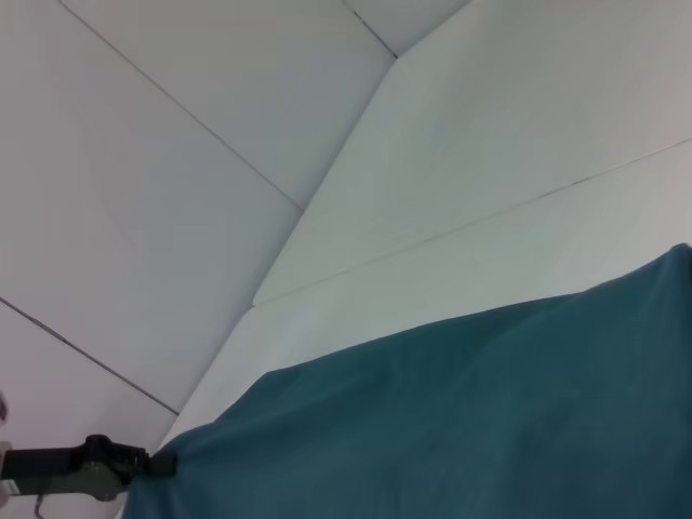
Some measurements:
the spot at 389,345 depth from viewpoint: 0.554 m
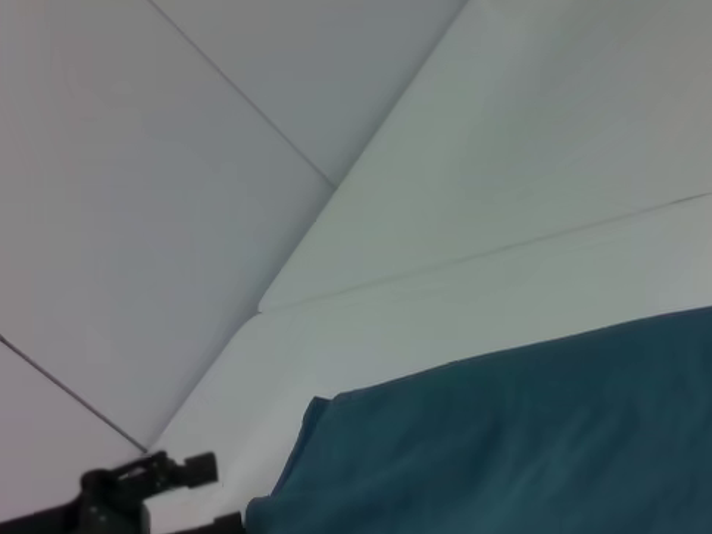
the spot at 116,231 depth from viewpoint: 0.956 m
